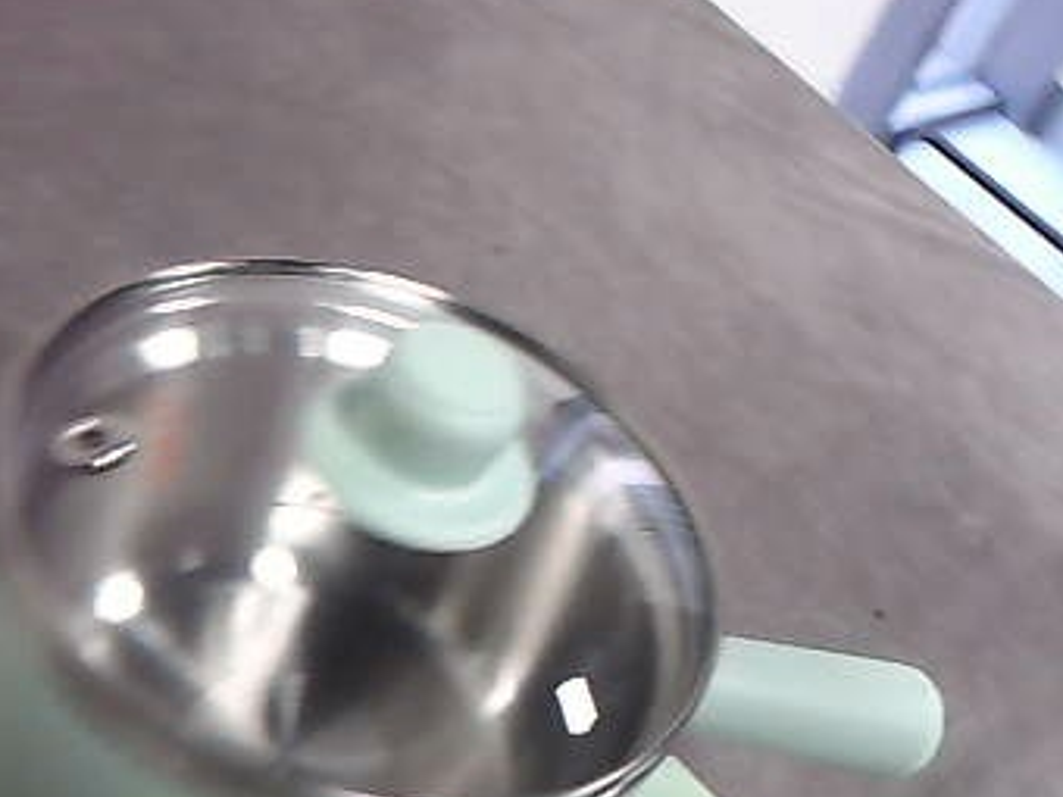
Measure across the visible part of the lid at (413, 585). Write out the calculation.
Real span ≈ 15.2 cm
Opposite edges: (14, 374), (677, 725)
Span in pixels = √((677 - 14)² + (725 - 374)²) = 750 px
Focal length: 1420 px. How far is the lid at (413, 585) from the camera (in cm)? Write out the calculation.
Depth = focal length · real span / span in pixels = 1420 · 15.2 / 750 = 28.8 cm
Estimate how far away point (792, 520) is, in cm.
61.9
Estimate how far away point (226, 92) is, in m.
0.646
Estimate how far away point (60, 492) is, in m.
0.274
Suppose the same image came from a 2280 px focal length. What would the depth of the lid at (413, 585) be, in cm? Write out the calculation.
Depth = focal length · real span / span in pixels = 2280 · 15.2 / 750 = 46.2 cm
